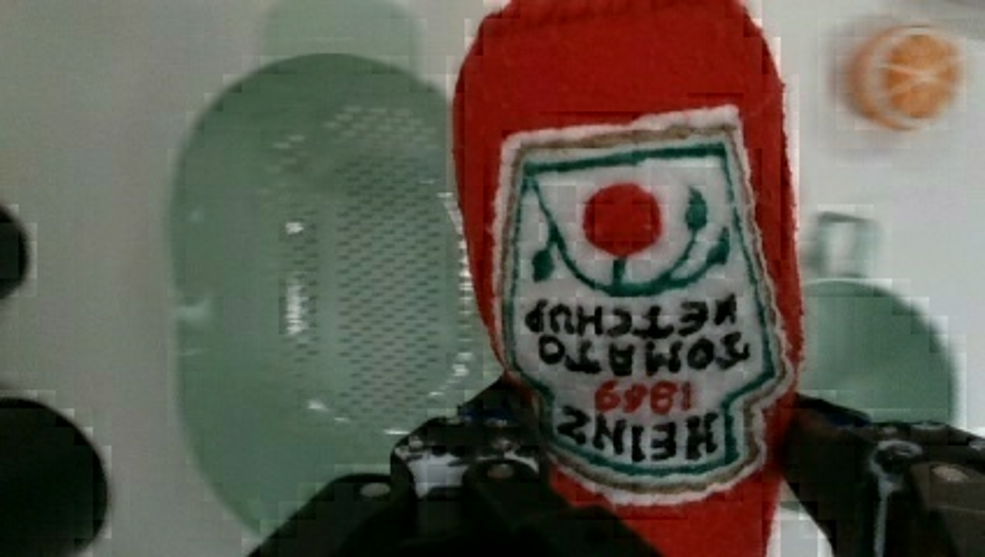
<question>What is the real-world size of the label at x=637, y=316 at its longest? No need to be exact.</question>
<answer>about 3 in</answer>
